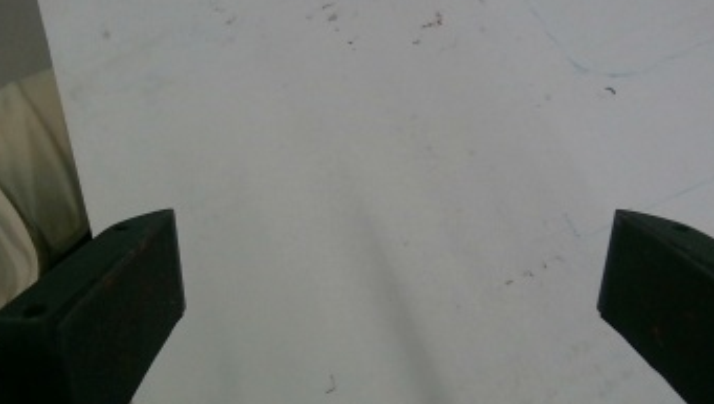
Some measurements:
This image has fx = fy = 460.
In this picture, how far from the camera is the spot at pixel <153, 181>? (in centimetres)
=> Estimated at 26.6 centimetres.
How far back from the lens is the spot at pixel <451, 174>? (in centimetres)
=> Looks like 25.6 centimetres.
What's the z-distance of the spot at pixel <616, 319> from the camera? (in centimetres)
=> Looks like 9.3 centimetres.
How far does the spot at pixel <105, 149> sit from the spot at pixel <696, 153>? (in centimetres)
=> Somewhere around 34.0 centimetres.
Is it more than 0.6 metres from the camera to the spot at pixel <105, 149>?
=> No
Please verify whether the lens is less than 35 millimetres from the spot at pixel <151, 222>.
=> No
